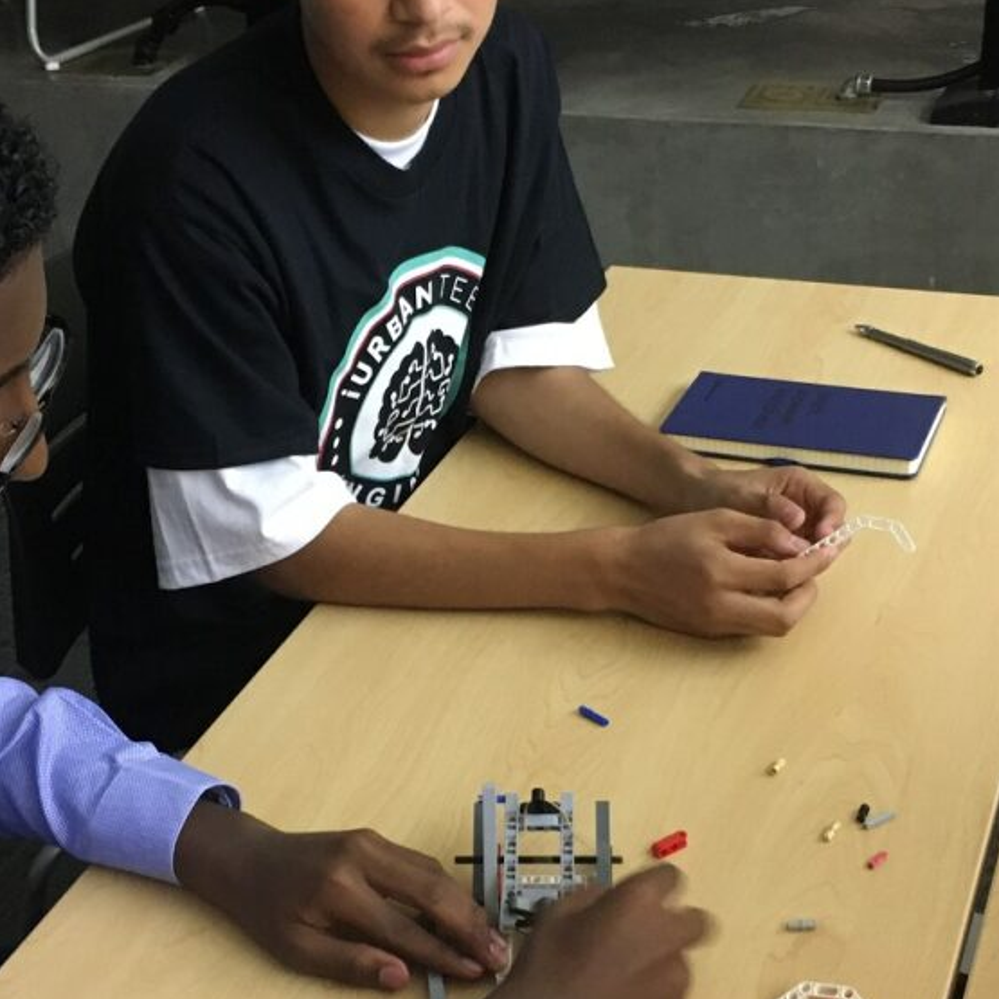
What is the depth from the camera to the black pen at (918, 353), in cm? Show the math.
Edge pixels: (853, 329), (983, 372)
True size across the line of sight: about 13.2 cm
Apparent size = sqrt((983 - 853)^2 + (372 - 329)^2) = 137 px
Focal length: about 1780 px
Distance from the camera = focal length * true size / apparent size = 1780 * 13.2 / 137 = 171.5 cm
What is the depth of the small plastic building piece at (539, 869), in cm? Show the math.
Edge pixels: (455, 858), (622, 858)
True size across the line of sight: about 10.2 cm
Apparent size = 622 - 455 = 167 px
Distance from the camera = focal length * true size / apparent size = 1780 * 10.2 / 167 = 108.7 cm
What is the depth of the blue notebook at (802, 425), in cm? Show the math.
Edge pixels: (669, 411), (933, 438)
True size across the line of sight: about 23.9 cm
Apparent size = sqrt((933 - 669)^2 + (438 - 411)^2) = 265 px
Distance from the camera = focal length * true size / apparent size = 1780 * 23.9 / 265 = 160.5 cm
